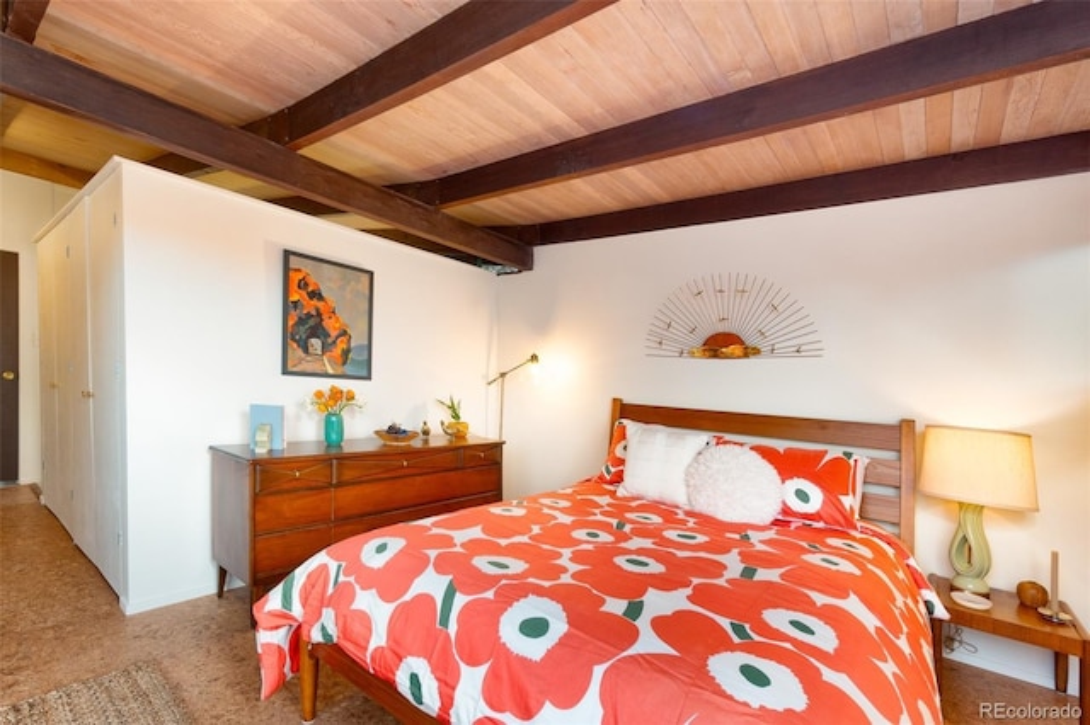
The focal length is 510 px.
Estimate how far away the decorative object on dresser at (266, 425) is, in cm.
282.6
